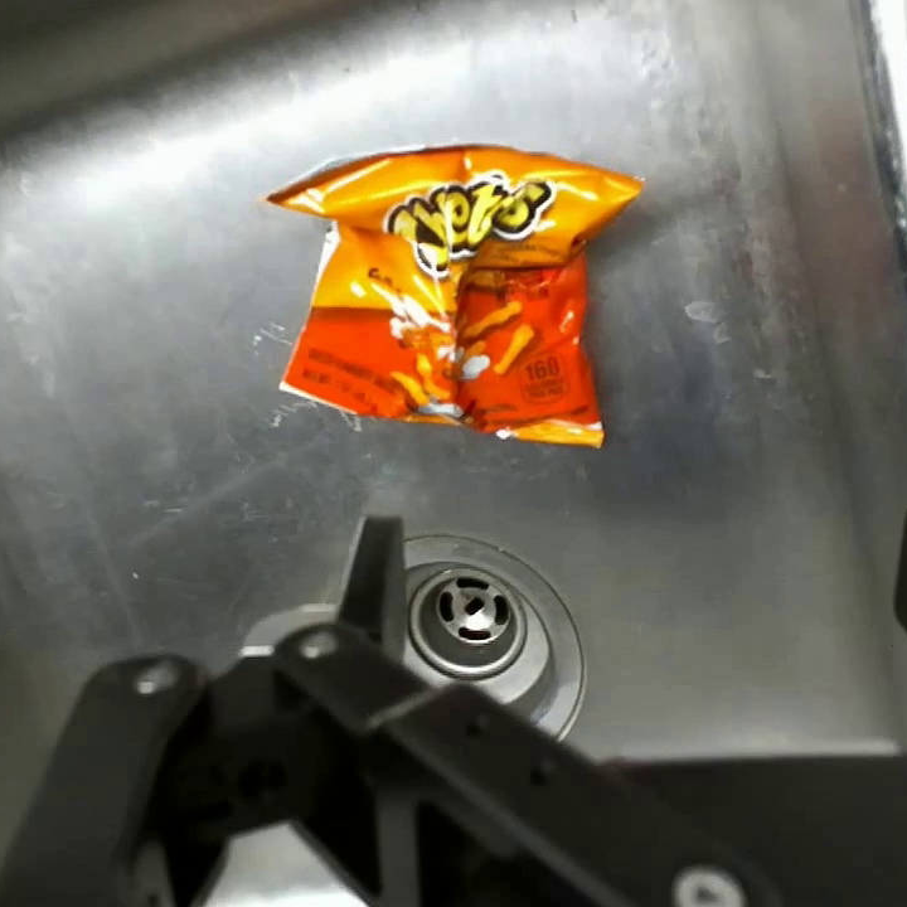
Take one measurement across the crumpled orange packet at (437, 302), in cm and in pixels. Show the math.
Physical span ≈ 9.8 cm
Edges: (420, 423), (461, 146)
Apparent span = √((461 - 420)² + (423 - 146)²) = 280 px
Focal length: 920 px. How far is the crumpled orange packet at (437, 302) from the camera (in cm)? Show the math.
Distance from the camera = focal length · physical span / apparent span = 920 · 9.8 / 280 = 32.2 cm
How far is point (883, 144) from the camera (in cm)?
19.8
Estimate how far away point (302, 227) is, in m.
0.348
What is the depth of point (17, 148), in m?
0.355
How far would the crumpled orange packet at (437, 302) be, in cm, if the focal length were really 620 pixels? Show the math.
Distance from the camera = focal length · physical span / apparent span = 620 · 9.8 / 280 = 21.7 cm
